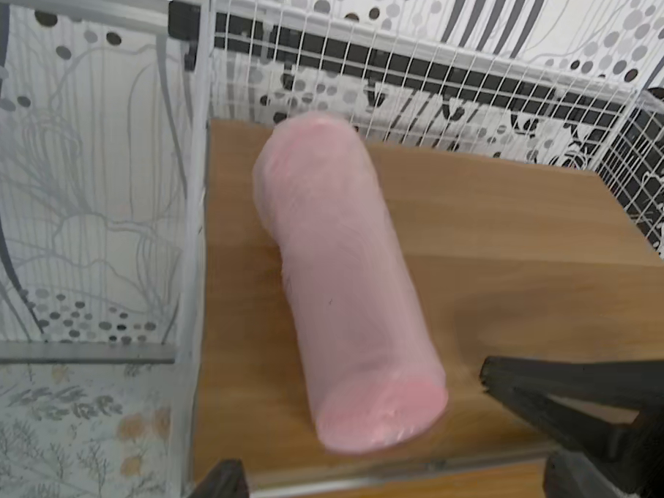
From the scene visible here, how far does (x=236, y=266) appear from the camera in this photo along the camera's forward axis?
0.732ft

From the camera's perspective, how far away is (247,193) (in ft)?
0.841

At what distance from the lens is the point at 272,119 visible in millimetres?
466

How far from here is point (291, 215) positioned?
20.5 centimetres

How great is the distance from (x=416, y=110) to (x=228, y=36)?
19.5 centimetres

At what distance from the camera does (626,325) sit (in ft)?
0.860

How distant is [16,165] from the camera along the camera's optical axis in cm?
47.7

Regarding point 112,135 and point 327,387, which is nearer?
point 327,387

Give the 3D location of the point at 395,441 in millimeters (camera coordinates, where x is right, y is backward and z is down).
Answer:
(23, -176, 61)

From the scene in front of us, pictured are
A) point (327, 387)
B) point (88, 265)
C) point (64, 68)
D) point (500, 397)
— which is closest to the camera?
point (327, 387)

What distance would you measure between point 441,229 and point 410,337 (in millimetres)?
122

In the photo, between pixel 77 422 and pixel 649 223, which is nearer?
pixel 77 422

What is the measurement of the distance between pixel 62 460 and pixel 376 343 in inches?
20.13

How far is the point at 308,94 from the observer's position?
451 millimetres

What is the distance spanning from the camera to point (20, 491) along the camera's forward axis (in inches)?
21.01

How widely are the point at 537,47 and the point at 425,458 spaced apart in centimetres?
38.9

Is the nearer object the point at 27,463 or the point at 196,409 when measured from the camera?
the point at 196,409

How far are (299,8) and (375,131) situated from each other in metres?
0.138

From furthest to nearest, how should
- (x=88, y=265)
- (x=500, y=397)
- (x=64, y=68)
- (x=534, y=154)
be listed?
(x=88, y=265) > (x=534, y=154) > (x=64, y=68) > (x=500, y=397)

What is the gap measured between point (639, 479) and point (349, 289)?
0.133 metres

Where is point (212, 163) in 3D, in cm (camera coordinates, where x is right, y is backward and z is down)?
(-6.0, -26.6, -4.3)

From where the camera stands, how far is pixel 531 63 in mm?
448

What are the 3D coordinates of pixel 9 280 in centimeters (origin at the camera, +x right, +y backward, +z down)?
(-33.2, -57.3, 2.7)
